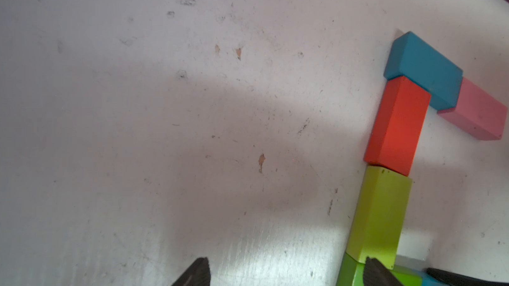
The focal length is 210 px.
Question: Estimate the sideways and vertical offset of the red block at <404, 105> from the gripper's line of sight. Use a full sentence.
Answer: For a straight-on approach to the red block at <404, 105>, shift the end effector 8.2 cm to the right and 4.9 cm up.

Question: How far left or right should I steer the arm to line up with the blue corner block at <416, 62>? Use a full sentence.
Answer: Compared with the fingertips, the blue corner block at <416, 62> sits off to the side by 9.3 cm to the right.

Question: Let me know the depth of the pink block at <477, 114>. Use a full sentence.
Answer: The camera is separated from the pink block at <477, 114> by 16.8 cm.

Question: how far forward must the claw go to be level with the red block at <404, 105>
Use a full sentence.
Answer: The along-axis distance from the fingertips to the red block at <404, 105> works out to 8.0 cm.

Question: how much do we shift the wrist sideways to center the fingers on the pink block at <477, 114>
Use a full sentence.
Answer: The lateral move that lines the hand up with the pink block at <477, 114> is 15.4 cm to the right.

Question: Where is the green corner brick at <379, 218> left-right relative to the gripper fingers, and how far? Use a full sentence.
Answer: Laterally, the green corner brick at <379, 218> lies away from the gripper tips by 6.2 cm to the right.

